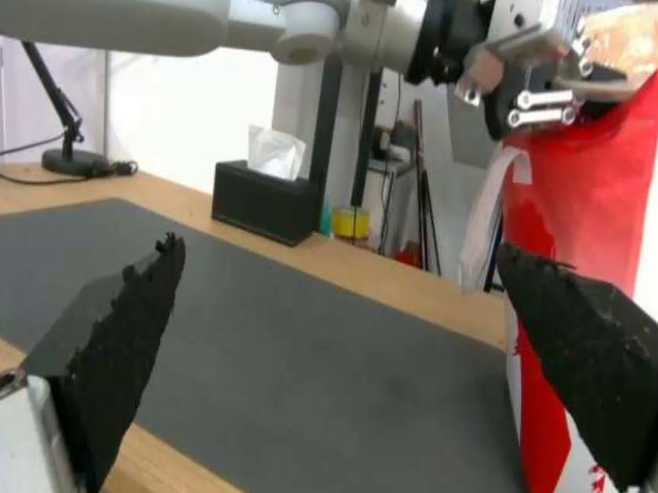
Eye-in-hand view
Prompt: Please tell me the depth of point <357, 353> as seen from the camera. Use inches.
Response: 19.8 inches.

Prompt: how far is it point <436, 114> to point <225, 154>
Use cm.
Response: Estimated: 235.3 centimetres.

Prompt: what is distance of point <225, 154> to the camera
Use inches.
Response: The camera is 39.3 inches from point <225, 154>.

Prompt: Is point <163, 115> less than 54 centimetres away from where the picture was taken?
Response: no

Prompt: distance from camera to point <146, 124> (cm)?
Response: It's about 108.0 centimetres away.

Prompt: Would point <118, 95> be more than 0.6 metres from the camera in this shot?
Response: yes

